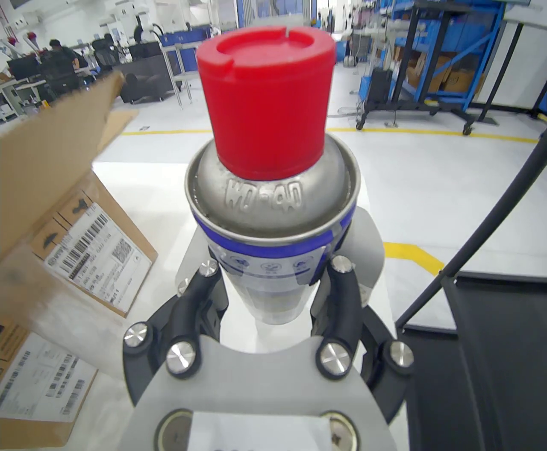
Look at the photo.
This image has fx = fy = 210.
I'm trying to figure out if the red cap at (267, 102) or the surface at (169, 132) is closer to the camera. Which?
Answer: the red cap at (267, 102)
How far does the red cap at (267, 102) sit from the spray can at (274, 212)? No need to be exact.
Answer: 0.03 metres
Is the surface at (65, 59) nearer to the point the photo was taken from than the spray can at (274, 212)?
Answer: no
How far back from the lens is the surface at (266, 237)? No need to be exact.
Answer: 0.06 metres
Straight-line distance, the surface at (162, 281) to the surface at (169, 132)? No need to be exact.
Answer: 2.55 metres
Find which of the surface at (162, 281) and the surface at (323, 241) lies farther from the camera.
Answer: the surface at (162, 281)
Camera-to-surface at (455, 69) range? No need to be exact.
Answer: 1.87 metres
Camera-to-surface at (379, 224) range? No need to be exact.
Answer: 1.04 metres
